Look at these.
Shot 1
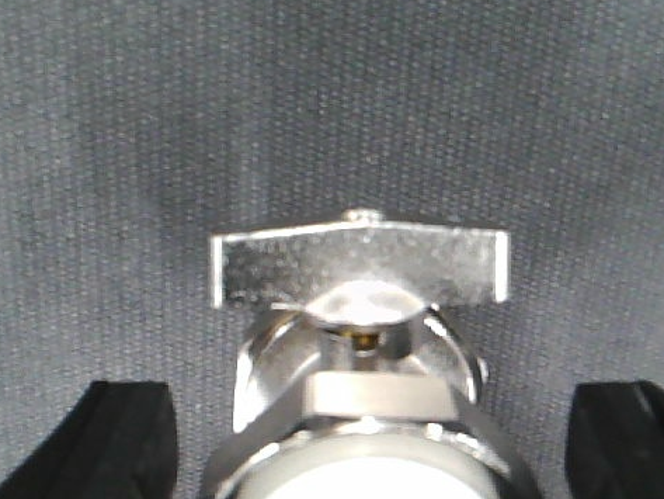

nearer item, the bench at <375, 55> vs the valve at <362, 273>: the valve
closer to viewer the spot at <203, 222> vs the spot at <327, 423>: the spot at <327, 423>
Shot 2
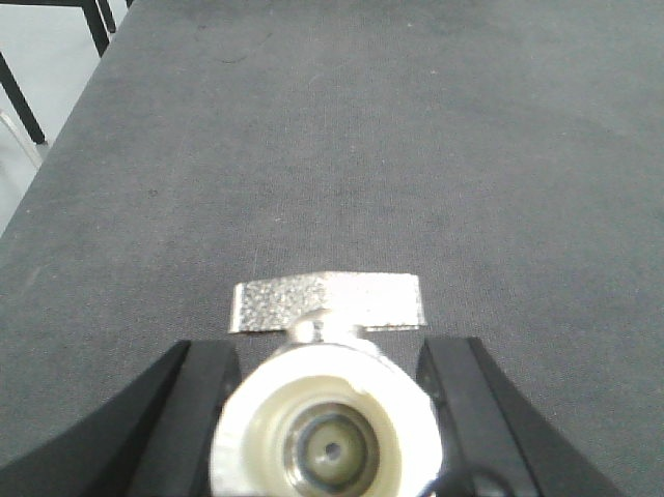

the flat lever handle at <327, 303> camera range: 13 centimeters
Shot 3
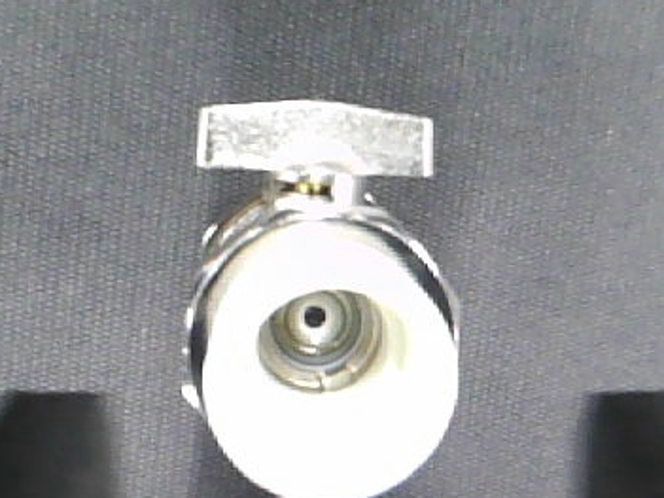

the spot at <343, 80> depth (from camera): 23 centimeters
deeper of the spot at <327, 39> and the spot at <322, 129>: the spot at <327, 39>
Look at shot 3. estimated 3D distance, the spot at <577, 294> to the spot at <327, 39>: 9 centimeters
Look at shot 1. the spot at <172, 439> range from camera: 11 centimeters
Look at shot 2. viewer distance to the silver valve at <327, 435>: 10 centimeters
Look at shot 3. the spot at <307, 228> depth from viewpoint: 15 centimeters
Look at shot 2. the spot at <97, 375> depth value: 38 centimeters
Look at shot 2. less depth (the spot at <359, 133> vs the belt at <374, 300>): the belt at <374, 300>
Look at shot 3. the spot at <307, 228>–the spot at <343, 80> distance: 8 centimeters
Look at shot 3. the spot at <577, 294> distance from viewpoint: 25 centimeters
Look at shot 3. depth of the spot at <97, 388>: 23 centimeters
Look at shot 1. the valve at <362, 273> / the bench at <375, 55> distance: 6 centimeters
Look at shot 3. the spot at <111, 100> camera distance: 22 centimeters
